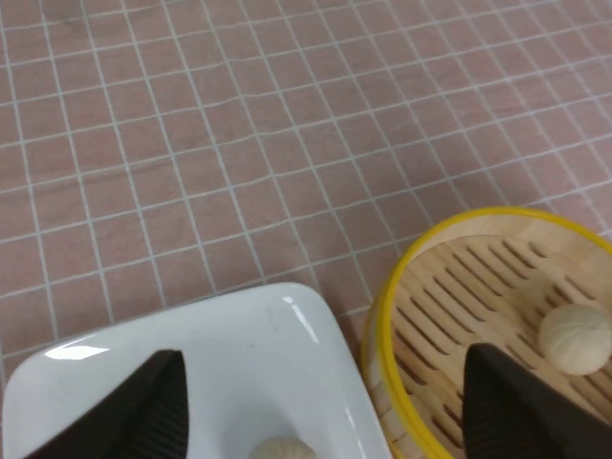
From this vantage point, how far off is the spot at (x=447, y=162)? Roughly 56.3 cm.
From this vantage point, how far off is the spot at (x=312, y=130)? Roughly 56.3 cm.
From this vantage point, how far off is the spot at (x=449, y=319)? Roughly 44.9 cm.
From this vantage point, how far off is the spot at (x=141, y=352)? Roughly 42.7 cm.
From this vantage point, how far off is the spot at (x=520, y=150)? Roughly 58.2 cm.
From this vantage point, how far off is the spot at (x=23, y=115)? Roughly 53.1 cm.
